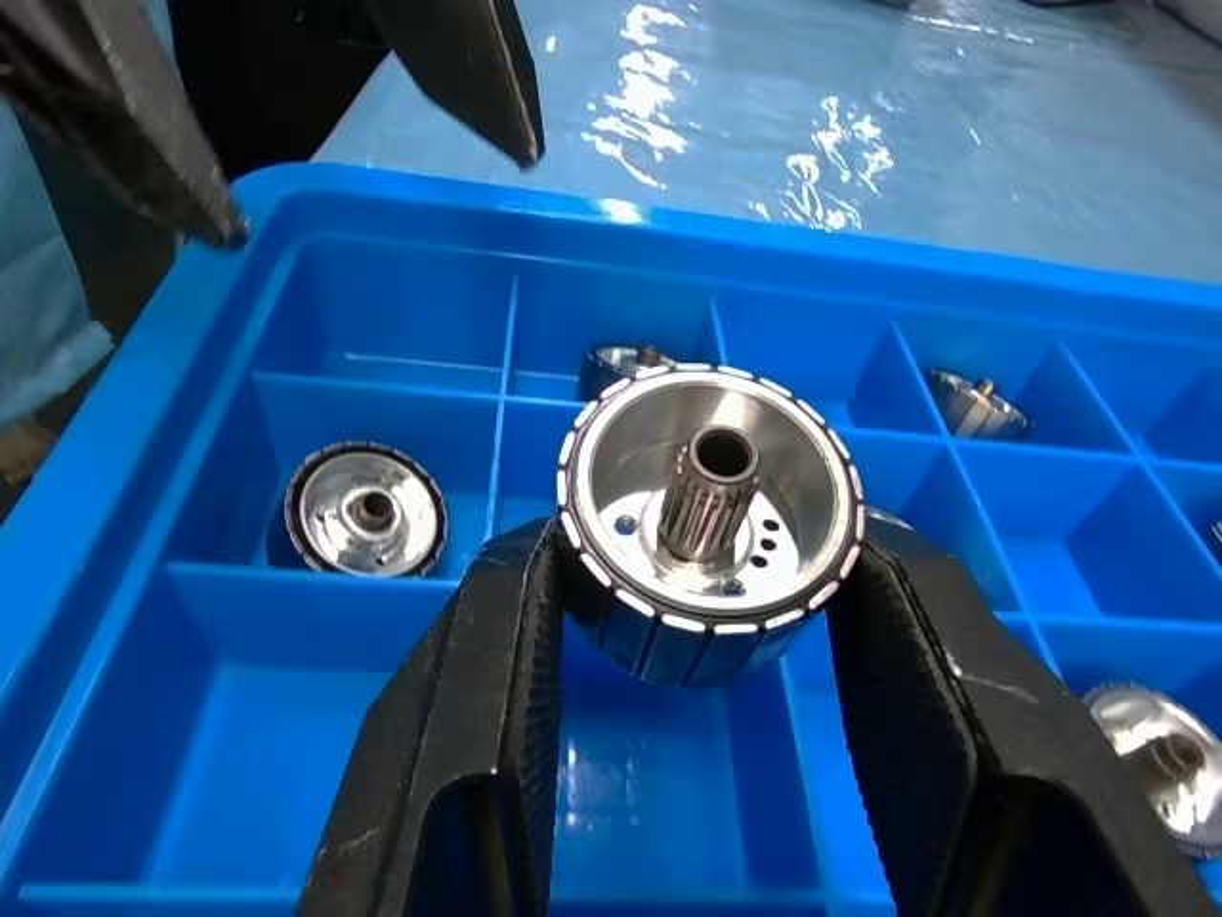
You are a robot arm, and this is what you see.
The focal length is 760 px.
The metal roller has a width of 1.3 inches.
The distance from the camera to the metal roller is 3.3 inches.
